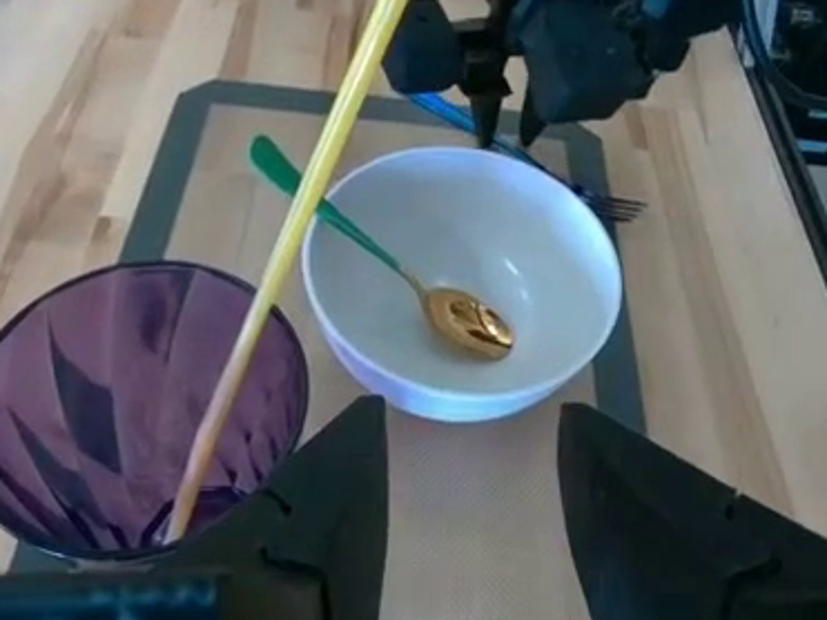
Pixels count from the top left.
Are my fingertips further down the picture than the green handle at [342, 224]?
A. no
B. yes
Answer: B
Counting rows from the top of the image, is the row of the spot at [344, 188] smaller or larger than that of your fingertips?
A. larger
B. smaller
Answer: B
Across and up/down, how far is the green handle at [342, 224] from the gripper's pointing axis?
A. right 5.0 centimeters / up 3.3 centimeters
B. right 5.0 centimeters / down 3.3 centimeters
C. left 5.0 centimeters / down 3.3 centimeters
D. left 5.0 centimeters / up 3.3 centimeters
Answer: C
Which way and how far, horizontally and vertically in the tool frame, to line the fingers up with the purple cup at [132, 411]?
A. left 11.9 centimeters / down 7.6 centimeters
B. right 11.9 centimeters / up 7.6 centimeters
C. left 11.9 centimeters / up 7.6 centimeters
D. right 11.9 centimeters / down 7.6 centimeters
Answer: A
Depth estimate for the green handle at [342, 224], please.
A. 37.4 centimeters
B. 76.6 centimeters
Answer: A
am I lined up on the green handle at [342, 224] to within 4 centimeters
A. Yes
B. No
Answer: B
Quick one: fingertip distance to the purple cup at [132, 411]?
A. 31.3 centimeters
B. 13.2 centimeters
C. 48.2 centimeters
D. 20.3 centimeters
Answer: D
